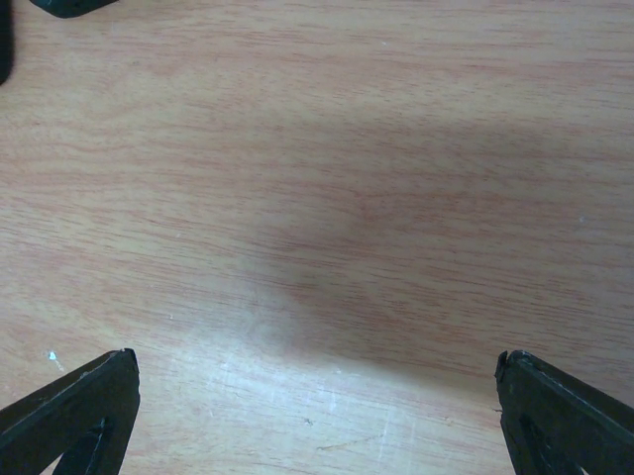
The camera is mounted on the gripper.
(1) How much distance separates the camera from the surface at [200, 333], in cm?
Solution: Roughly 14.7 cm.
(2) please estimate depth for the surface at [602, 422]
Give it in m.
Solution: Roughly 0.061 m.
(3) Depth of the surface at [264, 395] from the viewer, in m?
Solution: Roughly 0.141 m.
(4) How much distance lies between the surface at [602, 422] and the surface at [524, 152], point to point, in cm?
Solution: Roughly 8.4 cm.
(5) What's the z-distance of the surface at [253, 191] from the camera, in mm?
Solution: Roughly 141 mm.
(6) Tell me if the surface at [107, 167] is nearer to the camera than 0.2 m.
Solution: Yes.
